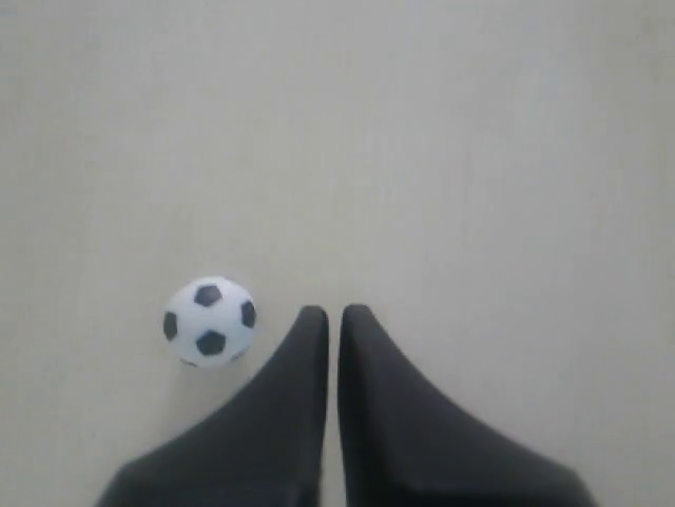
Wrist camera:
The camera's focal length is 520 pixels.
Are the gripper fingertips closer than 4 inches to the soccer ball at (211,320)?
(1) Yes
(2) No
1
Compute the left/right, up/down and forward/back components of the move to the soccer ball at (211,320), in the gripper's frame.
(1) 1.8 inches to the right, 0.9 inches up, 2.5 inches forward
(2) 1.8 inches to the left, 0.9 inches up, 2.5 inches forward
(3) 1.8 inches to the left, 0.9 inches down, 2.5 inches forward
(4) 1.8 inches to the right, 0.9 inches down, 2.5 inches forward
3
